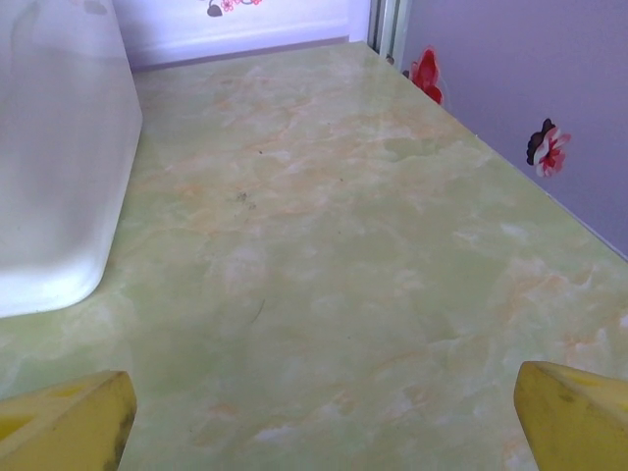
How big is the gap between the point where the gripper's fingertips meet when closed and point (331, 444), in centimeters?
7.0

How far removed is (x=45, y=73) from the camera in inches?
5.94

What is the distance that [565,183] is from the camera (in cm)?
30.5

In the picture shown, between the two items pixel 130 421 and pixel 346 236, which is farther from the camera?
pixel 346 236

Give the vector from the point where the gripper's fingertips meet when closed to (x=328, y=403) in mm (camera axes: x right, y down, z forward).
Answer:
(3, 33, 65)

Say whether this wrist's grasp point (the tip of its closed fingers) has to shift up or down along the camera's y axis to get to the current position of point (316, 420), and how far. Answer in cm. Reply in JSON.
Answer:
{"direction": "down", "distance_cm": 3.8}

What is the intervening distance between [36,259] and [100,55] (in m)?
0.135

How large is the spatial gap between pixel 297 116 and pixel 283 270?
6.37 inches

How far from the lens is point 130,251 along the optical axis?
0.214 meters

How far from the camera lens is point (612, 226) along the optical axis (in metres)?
0.277

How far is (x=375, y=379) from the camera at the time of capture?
0.165 metres

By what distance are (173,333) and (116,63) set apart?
0.612ft

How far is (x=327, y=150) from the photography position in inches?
11.15

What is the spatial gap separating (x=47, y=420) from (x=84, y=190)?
5.30 inches

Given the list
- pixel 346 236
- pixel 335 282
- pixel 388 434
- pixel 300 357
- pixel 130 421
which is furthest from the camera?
pixel 346 236

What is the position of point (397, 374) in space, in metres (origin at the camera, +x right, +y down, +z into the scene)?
(0.035, 0.060, 0.166)

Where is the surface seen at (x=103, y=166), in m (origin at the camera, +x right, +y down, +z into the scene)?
(-0.115, -0.038, 0.205)

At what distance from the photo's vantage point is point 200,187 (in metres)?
0.253

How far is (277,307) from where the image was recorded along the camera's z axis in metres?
0.189

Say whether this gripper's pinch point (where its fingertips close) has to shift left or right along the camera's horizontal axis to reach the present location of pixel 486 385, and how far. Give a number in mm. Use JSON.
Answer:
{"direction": "right", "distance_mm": 71}

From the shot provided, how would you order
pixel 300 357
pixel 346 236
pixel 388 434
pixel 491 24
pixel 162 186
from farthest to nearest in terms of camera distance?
1. pixel 491 24
2. pixel 162 186
3. pixel 346 236
4. pixel 300 357
5. pixel 388 434

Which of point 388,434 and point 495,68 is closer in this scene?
point 388,434

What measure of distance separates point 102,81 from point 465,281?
233mm

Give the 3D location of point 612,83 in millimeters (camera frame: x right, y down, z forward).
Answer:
(198, -102, 253)

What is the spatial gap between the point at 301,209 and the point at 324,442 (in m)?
0.134

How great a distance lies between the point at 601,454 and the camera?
0.067m
